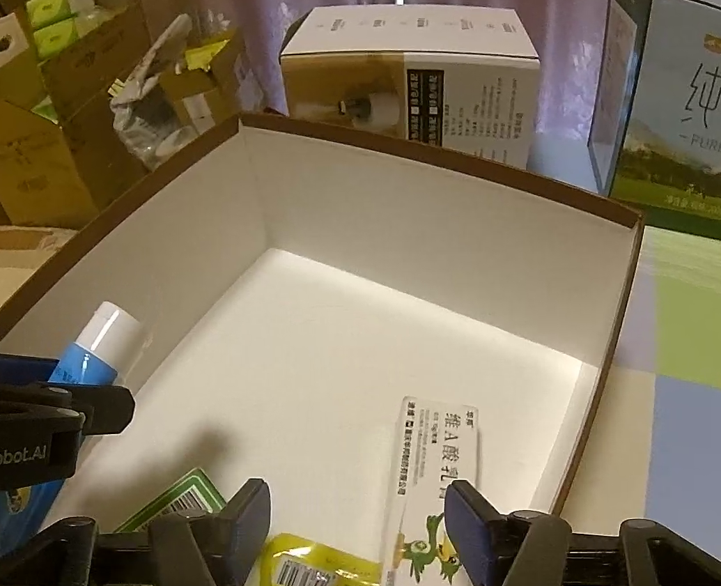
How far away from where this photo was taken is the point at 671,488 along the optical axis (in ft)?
0.774

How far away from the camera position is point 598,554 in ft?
0.244

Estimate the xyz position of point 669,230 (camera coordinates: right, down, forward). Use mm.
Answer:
(261, -61, 384)

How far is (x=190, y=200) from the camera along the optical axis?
0.965ft

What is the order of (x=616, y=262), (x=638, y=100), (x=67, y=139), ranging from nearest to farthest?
(x=616, y=262), (x=638, y=100), (x=67, y=139)

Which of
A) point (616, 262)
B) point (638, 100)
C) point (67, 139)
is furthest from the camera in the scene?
point (67, 139)

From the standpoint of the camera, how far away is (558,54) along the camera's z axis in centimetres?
118.0

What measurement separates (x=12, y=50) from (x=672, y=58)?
131.8cm

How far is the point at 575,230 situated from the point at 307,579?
0.705 ft

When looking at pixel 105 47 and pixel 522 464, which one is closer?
pixel 522 464

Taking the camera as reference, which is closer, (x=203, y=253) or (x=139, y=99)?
(x=203, y=253)

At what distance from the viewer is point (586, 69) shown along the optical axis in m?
1.179

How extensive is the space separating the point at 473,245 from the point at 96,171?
0.839 meters

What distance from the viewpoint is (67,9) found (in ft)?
2.997

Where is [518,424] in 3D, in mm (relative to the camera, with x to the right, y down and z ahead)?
(87, 70, 268)

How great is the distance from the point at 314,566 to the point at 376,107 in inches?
11.72

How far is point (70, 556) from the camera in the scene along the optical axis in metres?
0.067

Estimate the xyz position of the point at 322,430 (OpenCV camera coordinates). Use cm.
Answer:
(-2.0, 7.4, 27.4)

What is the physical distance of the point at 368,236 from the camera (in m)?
0.327

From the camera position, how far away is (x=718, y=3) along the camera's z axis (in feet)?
0.824

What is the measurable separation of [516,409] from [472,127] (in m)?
0.204

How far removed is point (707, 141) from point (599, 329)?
0.194m

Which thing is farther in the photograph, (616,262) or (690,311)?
(690,311)
